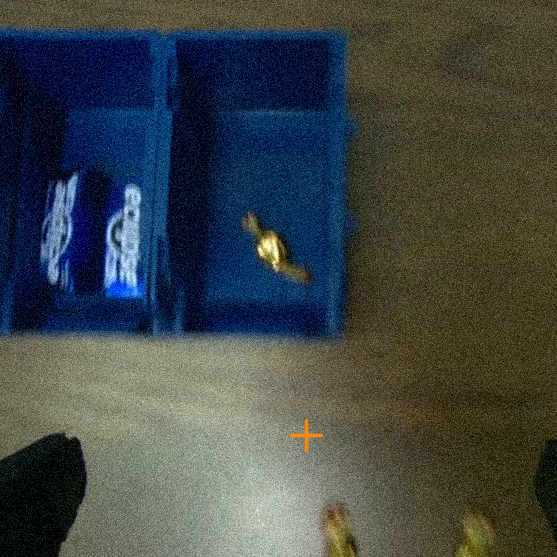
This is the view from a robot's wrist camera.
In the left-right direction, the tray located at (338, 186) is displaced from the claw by 0.8 cm to the right.
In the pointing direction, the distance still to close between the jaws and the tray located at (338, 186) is 18.1 cm.
